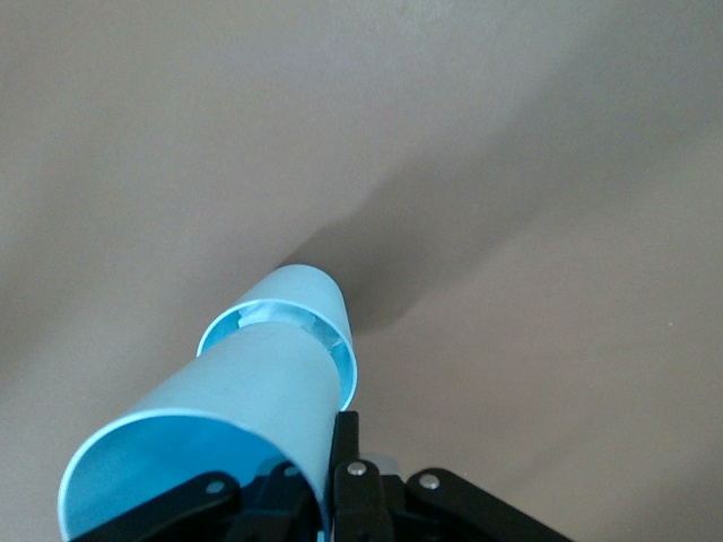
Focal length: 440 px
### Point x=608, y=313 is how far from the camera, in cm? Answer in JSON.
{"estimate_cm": 28.3}

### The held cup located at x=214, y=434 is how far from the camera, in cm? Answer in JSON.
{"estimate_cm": 18.1}

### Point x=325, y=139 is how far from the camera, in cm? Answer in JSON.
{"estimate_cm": 24.6}

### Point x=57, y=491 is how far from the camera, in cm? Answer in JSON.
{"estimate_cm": 33.4}

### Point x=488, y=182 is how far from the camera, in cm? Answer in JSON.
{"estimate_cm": 25.4}

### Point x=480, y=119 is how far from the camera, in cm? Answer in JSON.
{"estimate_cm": 24.2}

